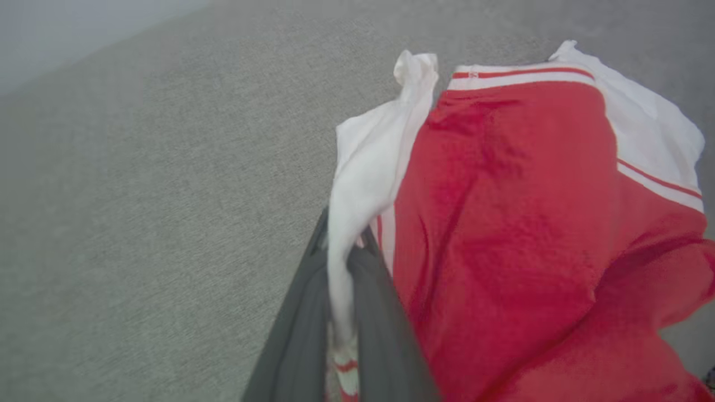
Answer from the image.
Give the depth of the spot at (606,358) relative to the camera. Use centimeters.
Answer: 11.8 cm
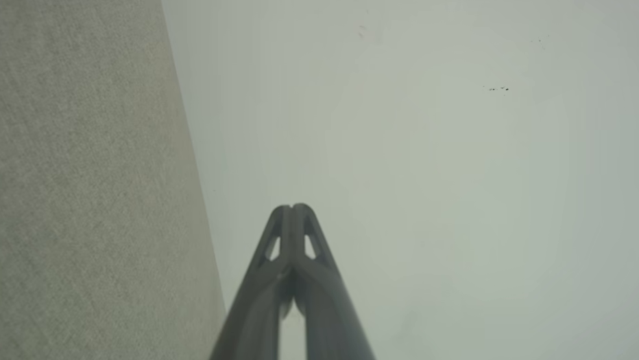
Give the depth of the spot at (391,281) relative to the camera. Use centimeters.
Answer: 86.8 cm
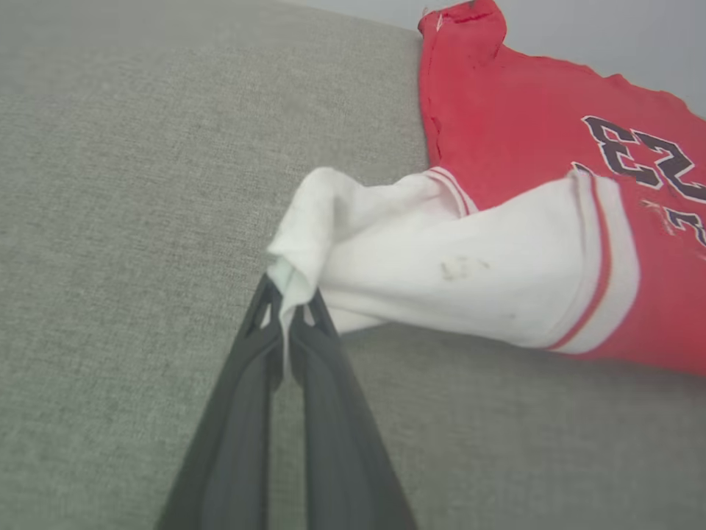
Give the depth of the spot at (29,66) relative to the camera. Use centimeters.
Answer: 19.6 cm
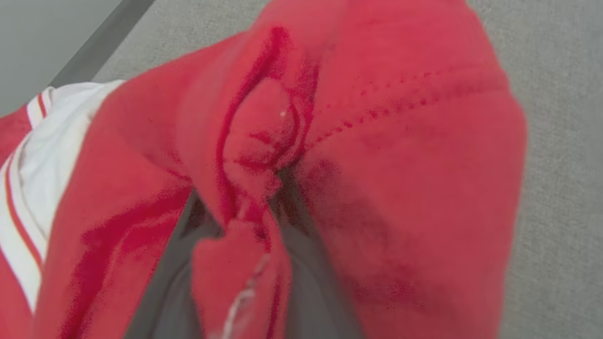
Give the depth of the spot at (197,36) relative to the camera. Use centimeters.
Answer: 24.2 cm
